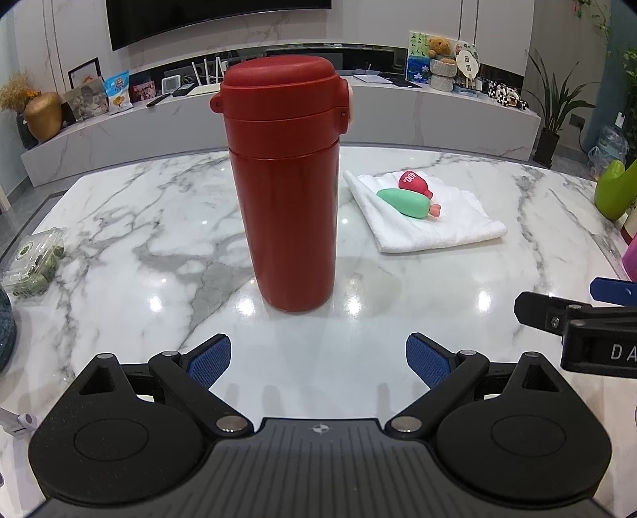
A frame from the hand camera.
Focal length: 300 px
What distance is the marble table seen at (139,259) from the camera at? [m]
0.28 metres
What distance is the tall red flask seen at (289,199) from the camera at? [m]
0.16 metres
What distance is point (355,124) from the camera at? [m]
1.32 metres
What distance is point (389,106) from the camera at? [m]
1.25 metres
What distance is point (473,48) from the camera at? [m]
1.13 metres
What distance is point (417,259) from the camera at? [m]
0.27 metres
